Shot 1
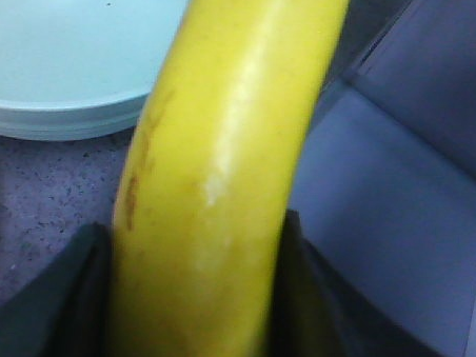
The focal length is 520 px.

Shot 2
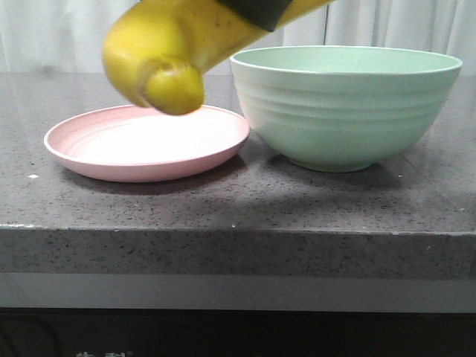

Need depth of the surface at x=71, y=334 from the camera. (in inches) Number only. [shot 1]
3.4

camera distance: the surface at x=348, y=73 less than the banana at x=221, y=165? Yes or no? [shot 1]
no

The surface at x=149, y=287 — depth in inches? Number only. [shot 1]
4.1

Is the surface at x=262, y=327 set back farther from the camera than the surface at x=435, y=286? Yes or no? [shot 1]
no

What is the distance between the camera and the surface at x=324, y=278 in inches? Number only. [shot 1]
3.9

